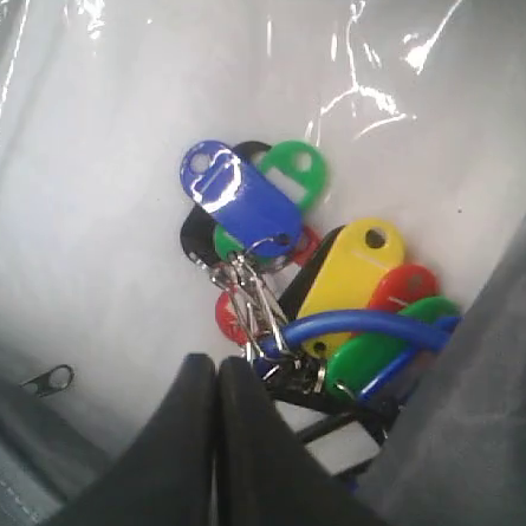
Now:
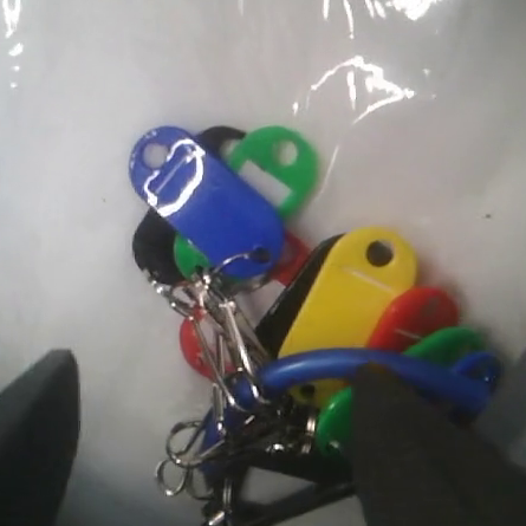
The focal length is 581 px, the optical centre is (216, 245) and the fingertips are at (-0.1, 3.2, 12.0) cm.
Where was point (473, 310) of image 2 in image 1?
[449, 283]
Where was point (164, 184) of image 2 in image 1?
[208, 185]
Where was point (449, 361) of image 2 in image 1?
[429, 320]
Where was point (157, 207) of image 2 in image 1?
[202, 203]
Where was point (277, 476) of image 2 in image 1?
[297, 409]
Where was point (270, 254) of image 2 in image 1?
[289, 239]
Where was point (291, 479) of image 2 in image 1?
[307, 411]
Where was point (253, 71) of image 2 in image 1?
[277, 98]
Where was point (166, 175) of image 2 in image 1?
[209, 178]
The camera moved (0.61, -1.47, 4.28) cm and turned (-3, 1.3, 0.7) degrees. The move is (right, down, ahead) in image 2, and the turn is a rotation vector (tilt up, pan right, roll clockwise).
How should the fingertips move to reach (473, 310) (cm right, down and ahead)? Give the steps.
Same point in image 1: (449, 283)
Lens distortion: small
Without the rotation = (449, 283) rotated by (3, -1.3, -0.7) degrees = (434, 250)
Parallax in y = 250 − 310 = -60 px
Pixels from centre = 250 − 245 = 5 px
Depth = (focal length × move down − pixels from centre × move ahead) / parallax = (581 × (-1.47) − 5 × 4.28) / (-60) = (-854.07 − 21.4) / (-60) = -875.47 / (-60) = 14.6 cm
Right of the camera = (x − centre x) × depth / focal length = (473 − 216) × 14.6 / 581 = 6.5 cm
Down from the camera = (y − centre y) × depth / focal length = (310 − 245) × 14.6 / 581 = 1.6 cm
From the fingertips = (right, down, depth) − fingertips = (6.5, 1.6, 14.6) − (-0.1, 3.2, 12.0) = (6.6, -1.6, 2.6) cm
Between the fingers? no
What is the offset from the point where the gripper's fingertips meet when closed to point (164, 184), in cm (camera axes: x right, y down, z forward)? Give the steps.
Same point in image 1: (208, 185)
Lens distortion: small
Without the rotation = (208, 185) rotated by (3, -1.3, -0.7) degrees = (194, 154)
Parallax in x = 194 − 164 = 30 px
Pixels from centre = 194 − 216 = -22 px
Depth = (focal length × move right − pixels from centre × move ahead) / parallax = (581 × 0.61 − (-22) × 4.28) / 30 = (354.41 − (-94.16)) / 30 = 448.57 / 30 = 15.0 cm
Right of the camera = (x − centre x) × depth / focal length = (164 − 216) × 15.0 / 581 = -1.3 cm
Down from the camera = (y − centre y) × depth / focal length = (184 − 245) × 15.0 / 581 = -1.6 cm
From the fingertips = (right, down, depth) − fingertips = (-1.3, -1.6, 15.0) − (-0.1, 3.2, 12.0) = (-1.2, -4.8, 3.0) cm
Between the fingers? no
